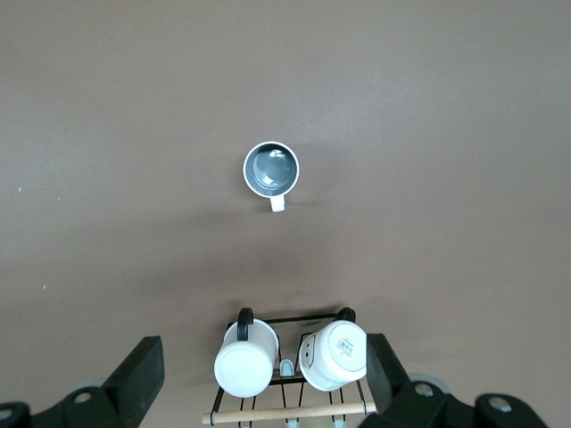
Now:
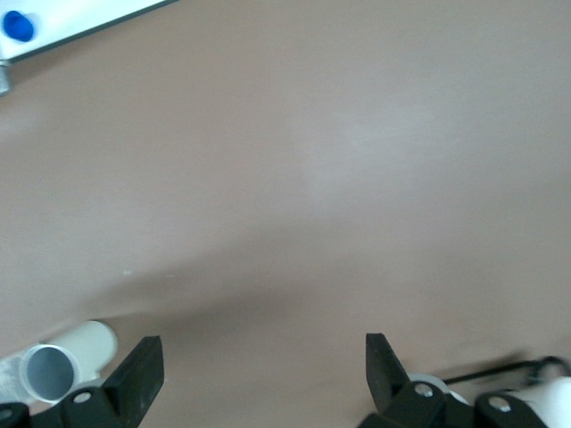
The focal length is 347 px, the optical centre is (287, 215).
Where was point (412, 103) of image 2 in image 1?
[285, 88]
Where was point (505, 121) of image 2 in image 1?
[357, 118]
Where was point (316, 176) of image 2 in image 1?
[196, 134]
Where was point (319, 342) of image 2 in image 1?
[180, 274]
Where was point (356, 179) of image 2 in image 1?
[229, 143]
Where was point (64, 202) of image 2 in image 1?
out of view
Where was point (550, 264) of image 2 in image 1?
[372, 240]
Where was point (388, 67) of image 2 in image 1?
[270, 52]
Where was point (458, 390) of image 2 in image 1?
[285, 329]
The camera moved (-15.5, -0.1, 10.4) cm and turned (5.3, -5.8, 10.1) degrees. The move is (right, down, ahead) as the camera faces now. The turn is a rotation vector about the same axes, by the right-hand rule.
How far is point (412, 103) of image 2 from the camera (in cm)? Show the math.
In image 1: (285, 88)
Lens distortion: small
Corrected for the turn = (285, 88) rotated by (-5.3, 5.8, -10.1) degrees = (301, 122)
Shift in x = 301 − 412 = -111 px
Pixels from centre = 301 − 287 = 14 px
Depth = (focal length × move right − pixels from centre × move ahead) ÷ shift = (347 × (-15.5) − 14 × 10.4) ÷ (-111) = (-5378.5 − 145.6) ÷ (-111) = -5524.1 ÷ (-111) = 49.8 cm
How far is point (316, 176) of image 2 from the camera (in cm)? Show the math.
In image 1: (196, 134)
Lens distortion: small
Corrected for the turn = (196, 134) rotated by (-5.3, 5.8, -10.1) degrees = (224, 182)
Shift in x = 224 − 316 = -92 px
Pixels from centre = 224 − 287 = -63 px
Depth = (focal length × move right − pixels from centre × move ahead) ÷ shift = (347 × (-15.5) − (-63) × 10.4) ÷ (-92) = (-5378.5 − (-655.2)) ÷ (-92) = -4723.3 ÷ (-92) = 51.3 cm
